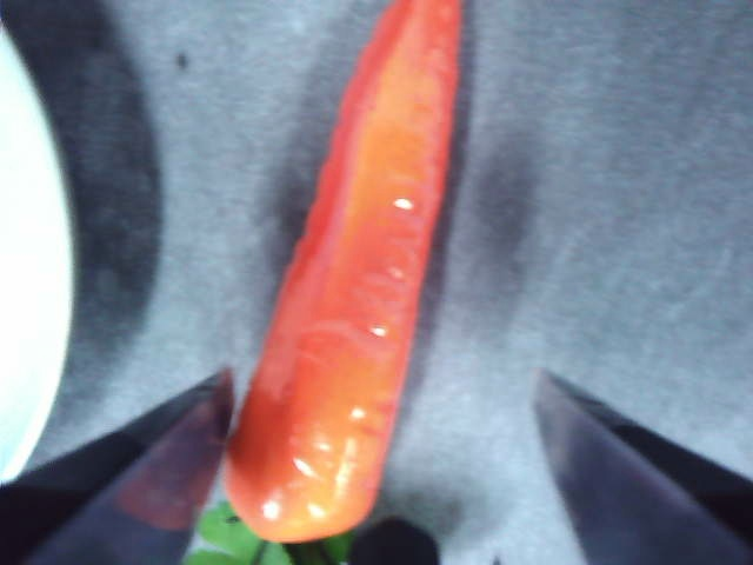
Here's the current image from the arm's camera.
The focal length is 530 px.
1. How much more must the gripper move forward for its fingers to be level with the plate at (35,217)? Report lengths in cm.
I'd say 2.4 cm.
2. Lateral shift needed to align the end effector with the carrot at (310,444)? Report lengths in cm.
About 1.7 cm left, I think.
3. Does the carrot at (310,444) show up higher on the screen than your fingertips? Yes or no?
No.
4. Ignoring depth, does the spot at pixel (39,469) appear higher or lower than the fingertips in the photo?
The spot at pixel (39,469) is lower in the photo.
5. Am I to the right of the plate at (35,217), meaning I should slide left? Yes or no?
yes
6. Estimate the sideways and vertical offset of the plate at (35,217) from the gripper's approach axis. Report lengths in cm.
Move the gripper 9.4 cm left and 3.7 cm up.
